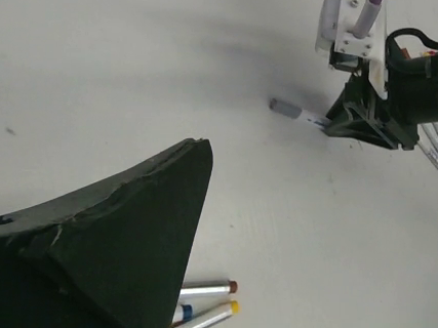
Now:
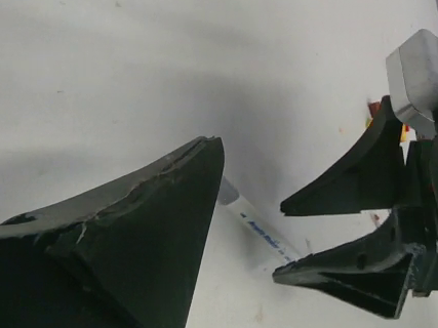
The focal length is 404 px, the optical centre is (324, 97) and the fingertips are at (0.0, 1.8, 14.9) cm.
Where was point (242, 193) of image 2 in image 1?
[304, 108]
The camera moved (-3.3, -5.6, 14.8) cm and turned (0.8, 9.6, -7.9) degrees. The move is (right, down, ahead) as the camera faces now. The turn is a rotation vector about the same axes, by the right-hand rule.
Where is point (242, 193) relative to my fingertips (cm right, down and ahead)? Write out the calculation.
Same point in image 1: (304, 108)
Lens distortion: small
Corrected for the turn = (304, 108) rotated by (-0.8, -9.6, 7.9) degrees = (233, 106)
Parallax in y = 106 - 193 = -87 px
Pixels from centre = 106 - 97 = 9 px
Depth = (focal length · move down - pixels from centre · move ahead) / parallax = (404 · (-5.6) - 9 · 14.8) / (-87) = (-2262.4 - 133.2) / (-87) = -2395.6 / (-87) = 27.5 cm
Right of the camera = (x - centre x) · depth / focal length = (242 - 324) · 27.5 / 404 = -5.6 cm
Down from the camera = (y - centre y) · depth / focal length = (193 - 97) · 27.5 / 404 = 6.5 cm
From the fingertips = (right, down, depth) - fingertips = (-5.6, 6.5, 27.5) - (0.0, 1.8, 14.9) = (-5.6, 4.7, 12.6) cm
Between the fingers? no
